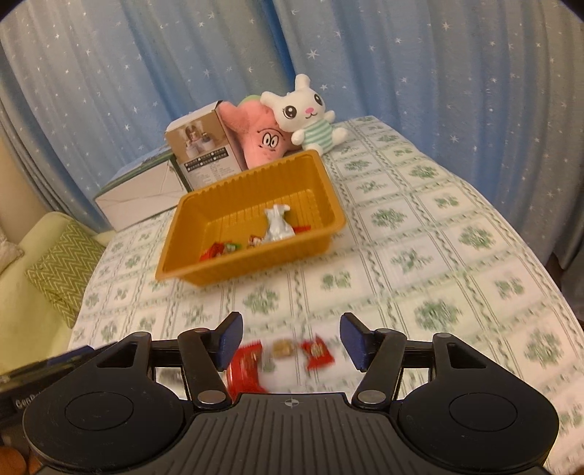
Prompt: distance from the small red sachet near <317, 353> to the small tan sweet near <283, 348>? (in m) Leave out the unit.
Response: 0.041

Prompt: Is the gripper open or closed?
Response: The gripper is open, with a gap between its two fingers.

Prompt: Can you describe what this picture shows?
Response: A black two-fingered gripper is over a patterned surface with a few small wrapped items, in front of an open cardboard box holding more small items, with plush toys and other boxes behind it.

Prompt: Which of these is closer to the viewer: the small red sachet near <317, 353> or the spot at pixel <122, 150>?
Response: small red sachet near <317, 353>

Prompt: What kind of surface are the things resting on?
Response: They are on a pale surface with a repeating leafy plant pattern.

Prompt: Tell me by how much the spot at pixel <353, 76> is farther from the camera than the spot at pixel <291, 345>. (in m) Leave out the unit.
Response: 0.342

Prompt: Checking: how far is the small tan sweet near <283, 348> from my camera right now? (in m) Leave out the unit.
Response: 0.283

